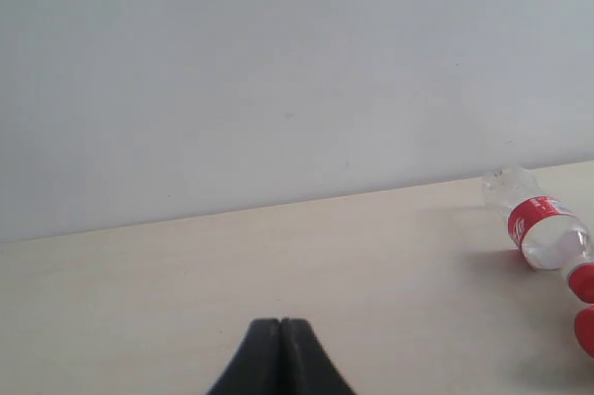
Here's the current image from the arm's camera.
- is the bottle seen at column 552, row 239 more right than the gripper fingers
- Yes.
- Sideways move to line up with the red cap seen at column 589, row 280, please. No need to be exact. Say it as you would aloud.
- Right by twenty-four centimetres.
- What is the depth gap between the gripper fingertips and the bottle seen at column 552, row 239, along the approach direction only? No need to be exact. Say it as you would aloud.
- Thirty-four centimetres.
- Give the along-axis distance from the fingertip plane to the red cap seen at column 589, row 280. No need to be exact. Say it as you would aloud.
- Twenty-six centimetres.
